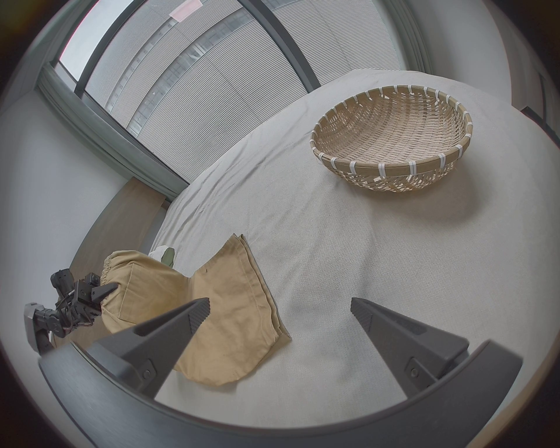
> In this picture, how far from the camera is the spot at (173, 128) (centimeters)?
97.7
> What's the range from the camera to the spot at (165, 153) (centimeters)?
109.9
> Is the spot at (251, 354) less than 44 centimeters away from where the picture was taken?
yes
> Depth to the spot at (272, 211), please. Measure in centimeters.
33.7
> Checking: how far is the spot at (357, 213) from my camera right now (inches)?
8.4
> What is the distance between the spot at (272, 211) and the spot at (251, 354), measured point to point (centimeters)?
27.7
